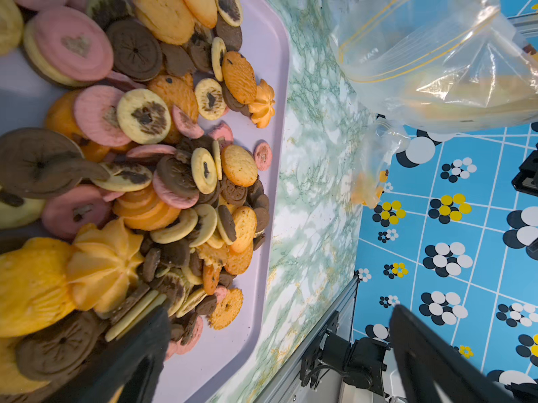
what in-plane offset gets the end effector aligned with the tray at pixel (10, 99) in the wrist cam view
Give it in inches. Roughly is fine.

left by 5, up by 3

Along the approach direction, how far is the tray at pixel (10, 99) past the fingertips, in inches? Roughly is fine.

2

